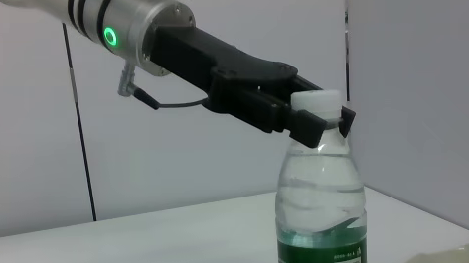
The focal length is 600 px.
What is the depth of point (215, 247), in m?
0.71
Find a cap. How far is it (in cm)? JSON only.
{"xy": [323, 103], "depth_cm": 39.1}
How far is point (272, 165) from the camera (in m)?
0.92
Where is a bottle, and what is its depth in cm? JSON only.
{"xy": [321, 216], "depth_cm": 40.2}
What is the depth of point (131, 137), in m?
0.84
